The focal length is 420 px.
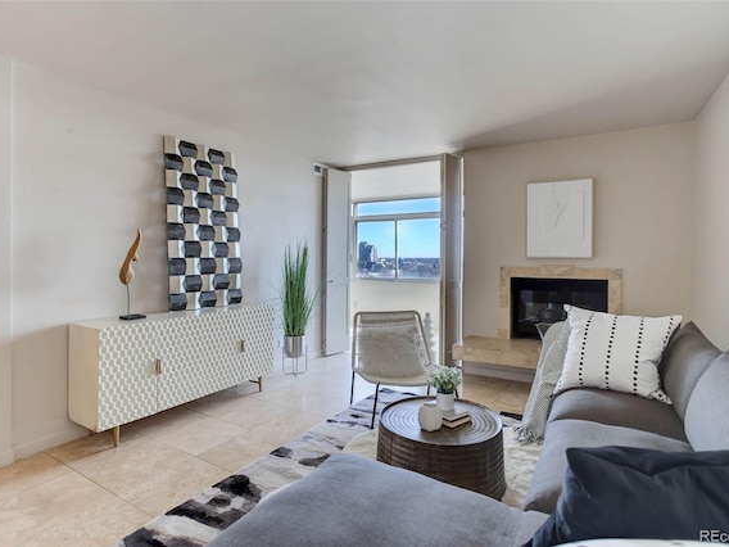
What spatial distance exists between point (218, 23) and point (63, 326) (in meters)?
2.18

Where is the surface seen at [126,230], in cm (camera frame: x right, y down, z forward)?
(-181, -33, 323)

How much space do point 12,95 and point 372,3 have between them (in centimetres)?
227

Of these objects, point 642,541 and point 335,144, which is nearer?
point 642,541

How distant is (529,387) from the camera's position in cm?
403

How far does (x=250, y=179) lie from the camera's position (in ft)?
13.9

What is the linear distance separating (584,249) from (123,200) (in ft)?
13.1

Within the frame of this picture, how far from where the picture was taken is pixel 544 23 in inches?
82.5

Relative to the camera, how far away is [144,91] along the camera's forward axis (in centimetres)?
304

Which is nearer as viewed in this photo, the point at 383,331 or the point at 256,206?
the point at 383,331

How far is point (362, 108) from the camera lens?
3288 millimetres

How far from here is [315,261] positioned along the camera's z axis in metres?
5.16

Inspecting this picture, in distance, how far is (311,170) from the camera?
16.5ft

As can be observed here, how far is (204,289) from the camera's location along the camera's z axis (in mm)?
3683

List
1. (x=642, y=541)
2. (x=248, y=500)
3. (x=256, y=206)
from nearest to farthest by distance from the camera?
(x=642, y=541) < (x=248, y=500) < (x=256, y=206)

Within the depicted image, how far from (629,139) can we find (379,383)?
316 cm

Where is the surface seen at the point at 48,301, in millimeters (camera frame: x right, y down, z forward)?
(-2063, 180, 2772)

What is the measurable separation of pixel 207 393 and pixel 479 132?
10.7 feet

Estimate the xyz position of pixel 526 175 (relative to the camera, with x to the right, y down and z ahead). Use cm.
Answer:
(165, -99, 421)

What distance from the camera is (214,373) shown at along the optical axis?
11.1 ft

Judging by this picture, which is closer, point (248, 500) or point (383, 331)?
point (248, 500)

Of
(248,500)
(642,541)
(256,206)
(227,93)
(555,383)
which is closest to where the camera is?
(642,541)

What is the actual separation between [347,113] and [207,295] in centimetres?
195
